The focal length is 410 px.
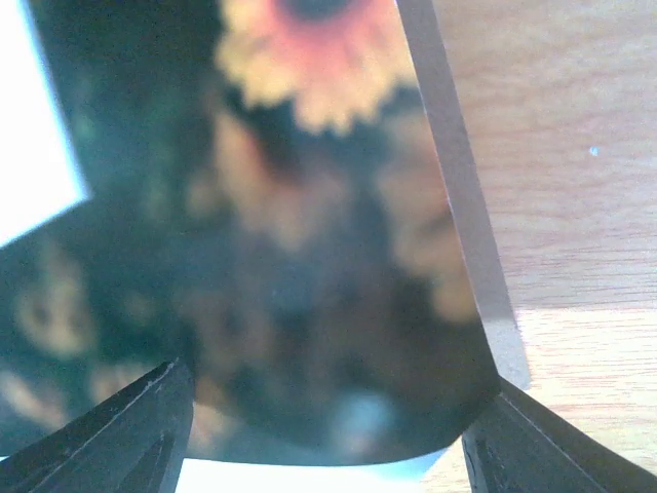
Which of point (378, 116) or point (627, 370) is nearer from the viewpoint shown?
point (378, 116)

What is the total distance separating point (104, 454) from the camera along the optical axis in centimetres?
6.0

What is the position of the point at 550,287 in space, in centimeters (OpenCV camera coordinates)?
(6.1, 1.2, 10.8)

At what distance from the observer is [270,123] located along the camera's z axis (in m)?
0.094

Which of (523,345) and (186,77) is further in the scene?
(523,345)

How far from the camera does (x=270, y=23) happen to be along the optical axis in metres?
0.089

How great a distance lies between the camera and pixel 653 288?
0.345 feet

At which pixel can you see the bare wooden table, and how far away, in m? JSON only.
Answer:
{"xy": [575, 204], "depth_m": 0.100}

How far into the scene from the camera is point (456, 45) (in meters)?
0.091

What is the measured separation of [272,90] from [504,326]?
0.289 ft

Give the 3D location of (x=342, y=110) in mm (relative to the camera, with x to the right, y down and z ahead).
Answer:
(4, -30, 92)

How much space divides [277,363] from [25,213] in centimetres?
7.8

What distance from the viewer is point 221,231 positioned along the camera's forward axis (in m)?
0.100

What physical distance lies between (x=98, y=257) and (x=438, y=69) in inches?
3.85

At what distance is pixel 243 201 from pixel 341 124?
3.0cm

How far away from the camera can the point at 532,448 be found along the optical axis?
0.210ft

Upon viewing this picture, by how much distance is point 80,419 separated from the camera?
0.211 ft
